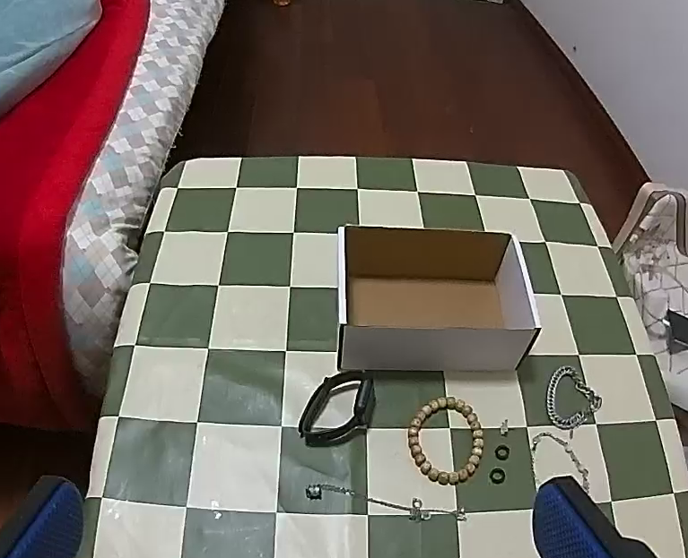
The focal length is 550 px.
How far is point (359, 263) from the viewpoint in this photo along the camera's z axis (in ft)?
1.867

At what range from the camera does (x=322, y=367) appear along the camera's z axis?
1.675 ft

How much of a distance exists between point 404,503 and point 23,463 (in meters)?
0.754

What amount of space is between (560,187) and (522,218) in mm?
102

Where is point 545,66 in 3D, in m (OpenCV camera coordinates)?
(0.785, -0.826, 1.919)

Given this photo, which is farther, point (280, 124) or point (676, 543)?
point (280, 124)

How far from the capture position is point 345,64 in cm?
179.9

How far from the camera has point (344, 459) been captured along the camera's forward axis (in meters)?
0.451

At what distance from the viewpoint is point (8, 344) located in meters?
0.590

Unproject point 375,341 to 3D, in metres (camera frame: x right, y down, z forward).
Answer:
(0.027, 0.054, 0.474)

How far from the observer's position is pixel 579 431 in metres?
0.476

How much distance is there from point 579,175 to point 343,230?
1.191 metres

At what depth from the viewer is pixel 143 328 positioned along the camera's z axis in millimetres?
526

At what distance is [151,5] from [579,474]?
1.128 metres

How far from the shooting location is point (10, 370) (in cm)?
60.9

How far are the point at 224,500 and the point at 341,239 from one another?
261 millimetres

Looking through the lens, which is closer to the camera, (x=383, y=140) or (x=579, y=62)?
(x=383, y=140)

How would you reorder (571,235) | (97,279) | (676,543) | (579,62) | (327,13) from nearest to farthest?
(676,543) < (97,279) < (571,235) < (579,62) < (327,13)

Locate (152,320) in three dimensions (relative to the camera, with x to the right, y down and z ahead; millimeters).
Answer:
(-193, 41, 534)

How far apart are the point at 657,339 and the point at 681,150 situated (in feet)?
2.043

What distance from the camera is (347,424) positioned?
0.449m

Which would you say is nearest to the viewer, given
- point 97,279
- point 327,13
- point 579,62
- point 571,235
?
point 97,279

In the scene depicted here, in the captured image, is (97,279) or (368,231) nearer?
(368,231)
